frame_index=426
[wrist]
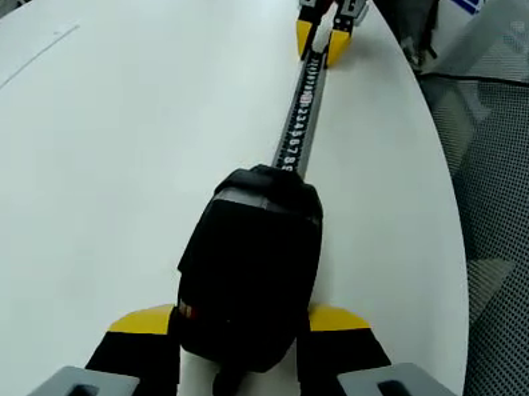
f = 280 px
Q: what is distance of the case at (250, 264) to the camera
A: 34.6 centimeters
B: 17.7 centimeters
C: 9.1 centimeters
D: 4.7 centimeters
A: C
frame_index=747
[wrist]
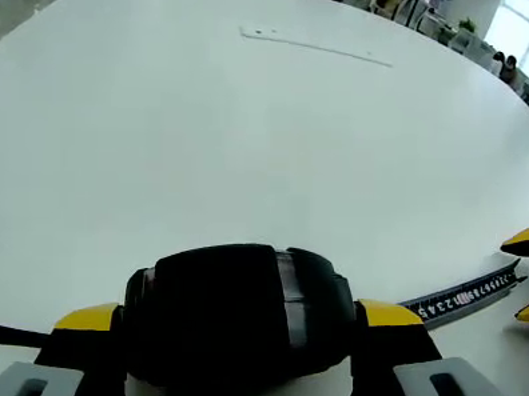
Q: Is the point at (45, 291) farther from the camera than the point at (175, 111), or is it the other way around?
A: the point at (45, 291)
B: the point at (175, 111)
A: B
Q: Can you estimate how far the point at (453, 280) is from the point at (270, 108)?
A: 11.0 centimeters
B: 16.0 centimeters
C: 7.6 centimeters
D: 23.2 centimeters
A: D
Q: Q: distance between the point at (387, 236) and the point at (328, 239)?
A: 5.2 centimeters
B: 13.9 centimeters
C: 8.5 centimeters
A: A
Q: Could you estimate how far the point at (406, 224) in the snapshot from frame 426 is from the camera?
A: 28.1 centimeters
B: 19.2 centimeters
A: B
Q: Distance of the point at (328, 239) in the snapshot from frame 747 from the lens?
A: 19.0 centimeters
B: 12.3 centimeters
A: A
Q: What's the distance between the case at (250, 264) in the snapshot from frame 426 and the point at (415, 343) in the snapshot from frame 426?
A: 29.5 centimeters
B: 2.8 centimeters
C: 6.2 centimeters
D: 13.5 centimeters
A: D
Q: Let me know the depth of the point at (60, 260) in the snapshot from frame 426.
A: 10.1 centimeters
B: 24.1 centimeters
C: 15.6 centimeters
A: C
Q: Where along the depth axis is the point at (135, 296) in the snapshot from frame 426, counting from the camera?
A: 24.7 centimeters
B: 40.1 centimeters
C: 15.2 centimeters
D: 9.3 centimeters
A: C
